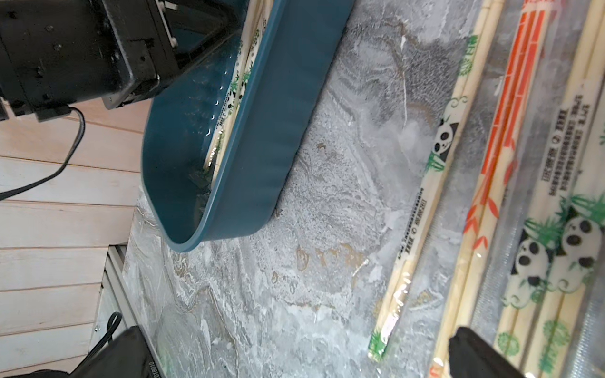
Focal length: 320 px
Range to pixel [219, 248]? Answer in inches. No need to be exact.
12 inches.

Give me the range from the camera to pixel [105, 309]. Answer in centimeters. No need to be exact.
58 centimeters.

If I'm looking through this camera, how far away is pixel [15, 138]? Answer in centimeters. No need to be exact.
47 centimeters.

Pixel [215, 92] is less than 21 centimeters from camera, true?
No.

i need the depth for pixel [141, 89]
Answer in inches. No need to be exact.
7 inches.

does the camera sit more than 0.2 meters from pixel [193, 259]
Yes.

